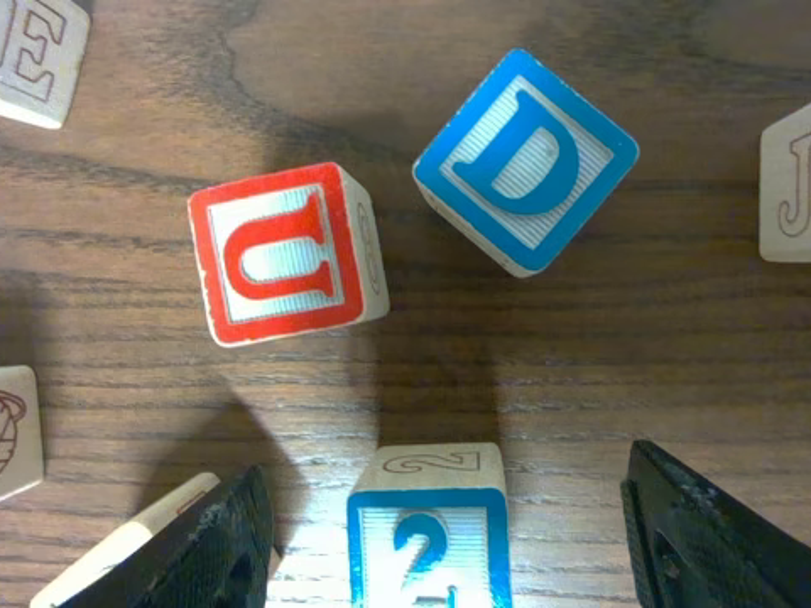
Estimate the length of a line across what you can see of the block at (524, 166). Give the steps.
Actual size ~ 3.0 cm
Opposite edges: (459, 111), (587, 219)
Size in the image = sqrt((587 - 459)**2 + (219 - 111)**2) = 167 px
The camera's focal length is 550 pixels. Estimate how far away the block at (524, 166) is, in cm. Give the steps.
Depth = focal length * actual size / size in the image = 550 * 3.0 / 167 = 9.9 cm
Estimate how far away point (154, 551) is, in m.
0.067
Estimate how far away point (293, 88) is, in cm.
13.2
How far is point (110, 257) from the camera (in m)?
0.135
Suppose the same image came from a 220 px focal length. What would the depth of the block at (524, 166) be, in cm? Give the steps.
Depth = focal length * actual size / size in the image = 220 * 3.0 / 167 = 4.0 cm
